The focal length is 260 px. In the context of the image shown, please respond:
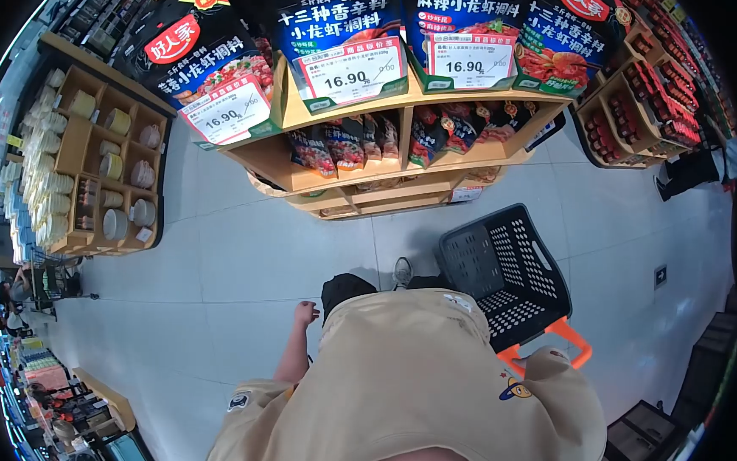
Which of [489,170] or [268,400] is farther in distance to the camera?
[489,170]

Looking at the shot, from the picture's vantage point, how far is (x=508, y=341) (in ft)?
2.475

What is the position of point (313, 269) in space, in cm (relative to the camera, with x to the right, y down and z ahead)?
(-30.1, 21.5, 140.8)

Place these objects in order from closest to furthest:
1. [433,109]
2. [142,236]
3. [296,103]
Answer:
[296,103] < [433,109] < [142,236]

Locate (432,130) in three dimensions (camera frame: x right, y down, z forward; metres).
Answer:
(0.149, -0.228, 0.556)

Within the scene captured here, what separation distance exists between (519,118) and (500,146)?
17.9cm

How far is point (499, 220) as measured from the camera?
3.711ft

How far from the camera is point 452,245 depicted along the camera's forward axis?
52.70 inches

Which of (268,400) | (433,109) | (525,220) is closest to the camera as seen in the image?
(268,400)

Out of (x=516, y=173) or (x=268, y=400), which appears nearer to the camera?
(x=268, y=400)

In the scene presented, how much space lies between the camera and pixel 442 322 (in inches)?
13.73

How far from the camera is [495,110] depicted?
0.533 metres

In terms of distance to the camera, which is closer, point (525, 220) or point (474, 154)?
point (474, 154)

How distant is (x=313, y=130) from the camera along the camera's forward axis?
59.1 cm

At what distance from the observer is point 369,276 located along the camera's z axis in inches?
56.13

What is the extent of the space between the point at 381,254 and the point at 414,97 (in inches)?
44.00

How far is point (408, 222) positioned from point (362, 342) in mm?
1185

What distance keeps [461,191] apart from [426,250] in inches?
17.49

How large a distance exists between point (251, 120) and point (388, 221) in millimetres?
1115

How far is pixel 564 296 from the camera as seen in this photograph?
2.416 ft

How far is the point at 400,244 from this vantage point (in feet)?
4.721

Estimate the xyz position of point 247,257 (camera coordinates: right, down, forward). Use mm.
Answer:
(-737, 161, 1470)

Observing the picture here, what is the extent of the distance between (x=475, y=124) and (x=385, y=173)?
0.980 feet
